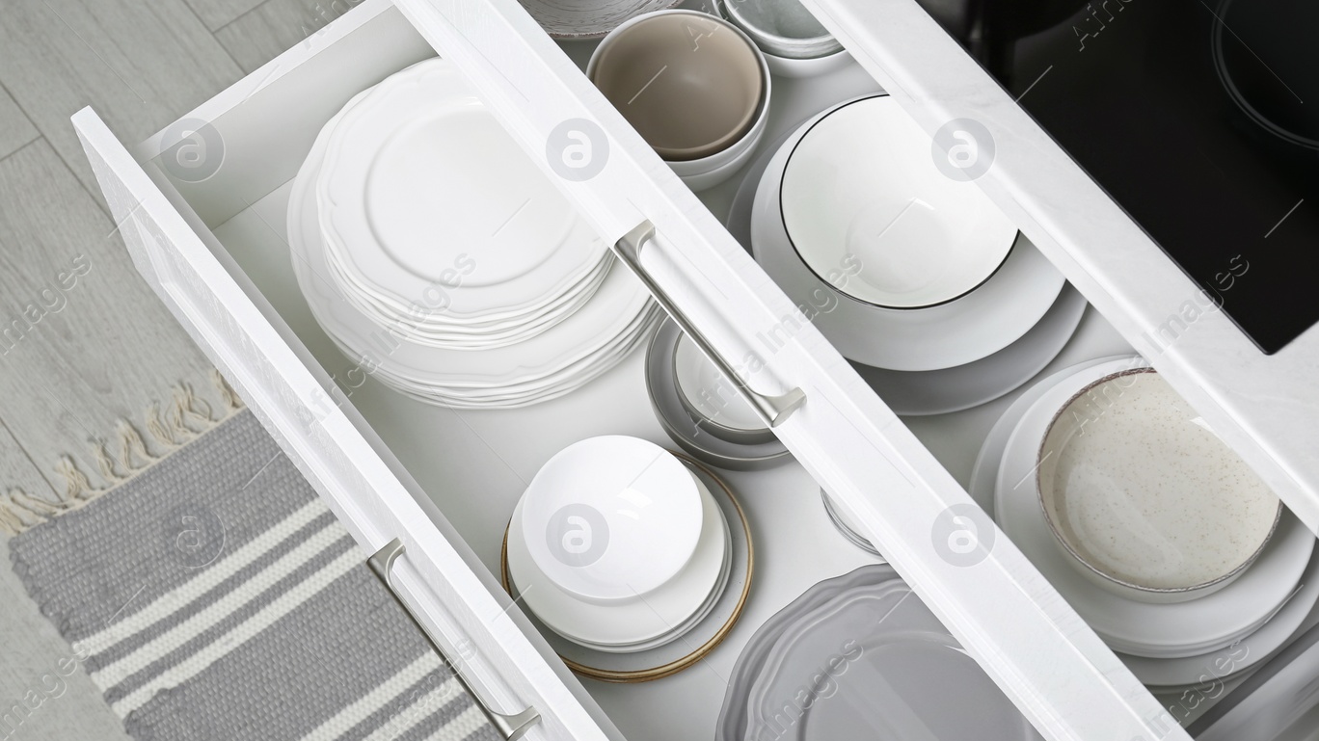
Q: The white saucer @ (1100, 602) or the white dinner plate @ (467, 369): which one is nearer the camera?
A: the white saucer
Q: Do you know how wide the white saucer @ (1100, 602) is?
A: about 0.21 m
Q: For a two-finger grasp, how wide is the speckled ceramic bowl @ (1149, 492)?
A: about 0.16 m
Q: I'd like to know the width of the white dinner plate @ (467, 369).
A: about 0.25 m
